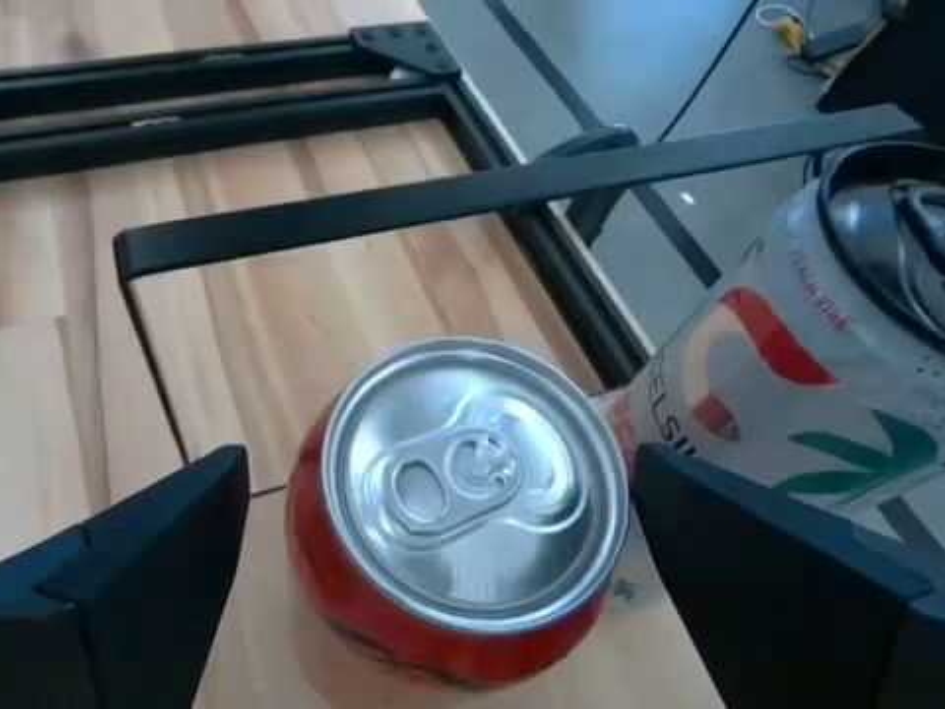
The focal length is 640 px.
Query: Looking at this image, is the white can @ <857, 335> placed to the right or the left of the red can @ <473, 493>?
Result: right
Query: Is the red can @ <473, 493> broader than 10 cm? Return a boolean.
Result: false
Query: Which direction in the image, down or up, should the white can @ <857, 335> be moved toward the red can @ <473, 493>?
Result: down
